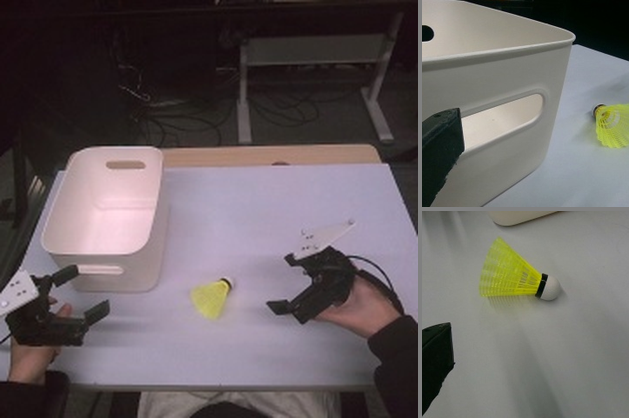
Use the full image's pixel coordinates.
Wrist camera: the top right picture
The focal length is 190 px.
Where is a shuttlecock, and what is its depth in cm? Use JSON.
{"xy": [618, 124], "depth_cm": 28.6}
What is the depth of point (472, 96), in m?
0.11
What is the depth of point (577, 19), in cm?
82.3
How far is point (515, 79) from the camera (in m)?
0.13
